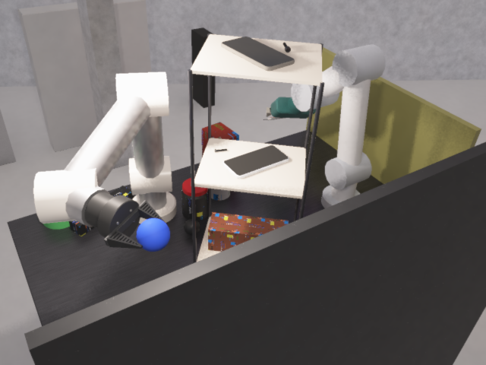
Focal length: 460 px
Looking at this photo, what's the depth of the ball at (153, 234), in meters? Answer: 0.756 m
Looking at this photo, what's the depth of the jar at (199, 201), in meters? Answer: 1.224 m
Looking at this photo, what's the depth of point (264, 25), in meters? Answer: 3.620 m
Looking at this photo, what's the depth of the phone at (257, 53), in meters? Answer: 0.877 m
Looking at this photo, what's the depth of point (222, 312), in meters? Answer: 0.563 m
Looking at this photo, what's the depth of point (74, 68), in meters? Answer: 2.722 m
